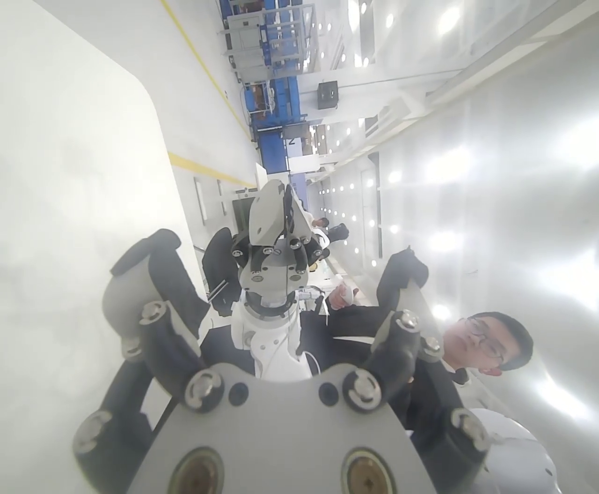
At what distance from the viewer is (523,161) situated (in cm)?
399.1

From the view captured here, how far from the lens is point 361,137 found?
737.5 cm

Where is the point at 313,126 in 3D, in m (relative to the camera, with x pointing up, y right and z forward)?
(3.890, 0.838, 6.820)

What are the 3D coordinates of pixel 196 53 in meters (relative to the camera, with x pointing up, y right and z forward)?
(2.355, -1.119, 2.553)

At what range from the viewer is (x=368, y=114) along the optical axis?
641.2cm

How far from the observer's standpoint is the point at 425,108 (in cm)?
599.1

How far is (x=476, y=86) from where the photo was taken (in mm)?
5000

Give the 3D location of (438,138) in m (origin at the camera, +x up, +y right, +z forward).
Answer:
(2.837, 4.003, 5.544)

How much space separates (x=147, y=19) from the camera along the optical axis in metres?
1.62

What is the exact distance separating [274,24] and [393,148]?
183.64 inches

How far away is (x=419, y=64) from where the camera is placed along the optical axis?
18.459 feet

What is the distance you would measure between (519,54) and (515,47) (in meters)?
0.20

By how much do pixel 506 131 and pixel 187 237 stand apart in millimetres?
6465

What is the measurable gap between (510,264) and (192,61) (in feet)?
20.93

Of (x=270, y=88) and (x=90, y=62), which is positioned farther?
(x=270, y=88)

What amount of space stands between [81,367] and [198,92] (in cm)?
309.7

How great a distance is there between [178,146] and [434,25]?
7.19 m

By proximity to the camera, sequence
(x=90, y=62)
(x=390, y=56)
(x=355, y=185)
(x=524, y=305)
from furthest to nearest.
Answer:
(x=355, y=185) > (x=390, y=56) > (x=524, y=305) > (x=90, y=62)

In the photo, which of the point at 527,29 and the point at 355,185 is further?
the point at 355,185

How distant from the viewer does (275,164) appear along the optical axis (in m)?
6.37

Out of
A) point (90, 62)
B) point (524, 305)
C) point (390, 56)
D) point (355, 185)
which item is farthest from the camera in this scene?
point (355, 185)

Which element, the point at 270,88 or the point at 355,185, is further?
the point at 355,185

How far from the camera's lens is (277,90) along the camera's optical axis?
5.43m
